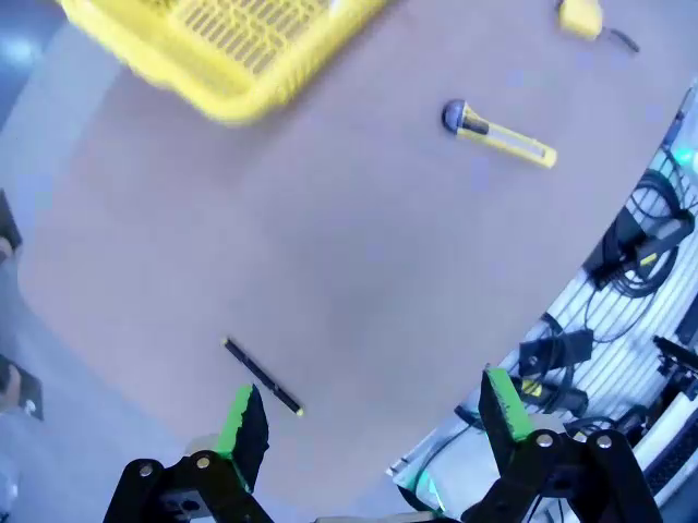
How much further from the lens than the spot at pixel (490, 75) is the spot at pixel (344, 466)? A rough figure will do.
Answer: 10 cm.
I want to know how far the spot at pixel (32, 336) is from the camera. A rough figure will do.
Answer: About 130 cm from the camera.
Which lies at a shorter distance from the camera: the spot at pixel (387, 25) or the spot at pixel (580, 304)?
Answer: The spot at pixel (387, 25), I think.
